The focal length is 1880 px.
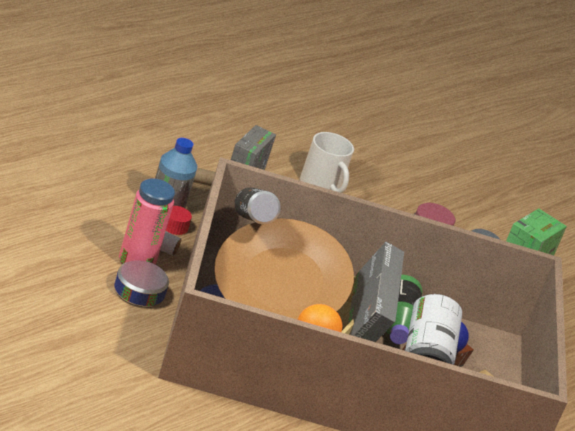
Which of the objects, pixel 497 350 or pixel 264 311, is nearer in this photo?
pixel 264 311

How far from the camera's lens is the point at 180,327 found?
282.5cm

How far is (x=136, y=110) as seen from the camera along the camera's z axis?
3.507 m

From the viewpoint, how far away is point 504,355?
10.429 ft

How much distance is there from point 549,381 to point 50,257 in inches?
32.58

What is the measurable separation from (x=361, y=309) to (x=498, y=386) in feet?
0.907

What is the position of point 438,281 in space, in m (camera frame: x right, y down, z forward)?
(0.257, 0.112, 3.199)

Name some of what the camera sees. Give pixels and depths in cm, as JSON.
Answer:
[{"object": "jar", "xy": [435, 328], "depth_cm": 286.3}, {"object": "box", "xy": [376, 294], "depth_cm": 294.8}]

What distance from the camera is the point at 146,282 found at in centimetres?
301.5

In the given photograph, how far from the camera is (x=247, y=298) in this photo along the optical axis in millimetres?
2964

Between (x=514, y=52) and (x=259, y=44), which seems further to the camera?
(x=514, y=52)

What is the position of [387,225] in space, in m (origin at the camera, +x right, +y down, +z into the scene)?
(0.167, 0.016, 3.150)

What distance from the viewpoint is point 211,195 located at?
9.922 ft

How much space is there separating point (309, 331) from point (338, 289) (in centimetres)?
19.5

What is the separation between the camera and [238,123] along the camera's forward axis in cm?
357.3

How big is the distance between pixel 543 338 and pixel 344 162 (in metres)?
0.555

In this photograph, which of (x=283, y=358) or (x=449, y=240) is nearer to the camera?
(x=283, y=358)

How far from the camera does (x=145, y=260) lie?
3.075m
